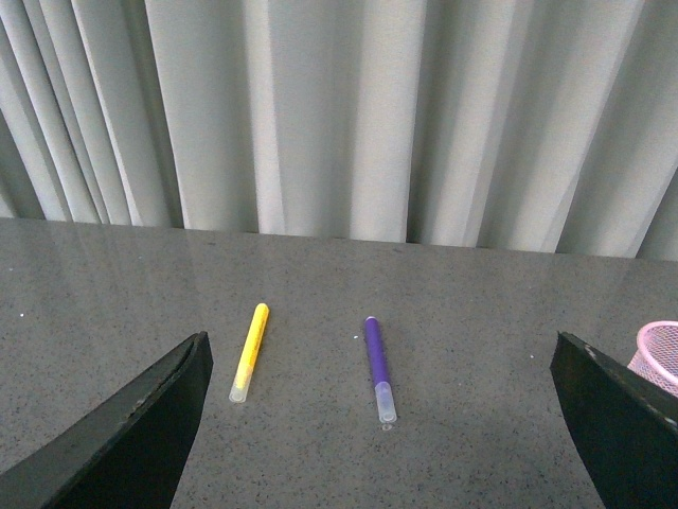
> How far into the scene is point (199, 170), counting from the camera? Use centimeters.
63.3
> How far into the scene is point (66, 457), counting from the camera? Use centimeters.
6.1
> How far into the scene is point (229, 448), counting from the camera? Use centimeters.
35.5
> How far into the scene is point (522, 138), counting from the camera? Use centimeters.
61.7
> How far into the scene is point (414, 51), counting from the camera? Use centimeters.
52.2
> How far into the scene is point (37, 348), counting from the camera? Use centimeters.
44.5
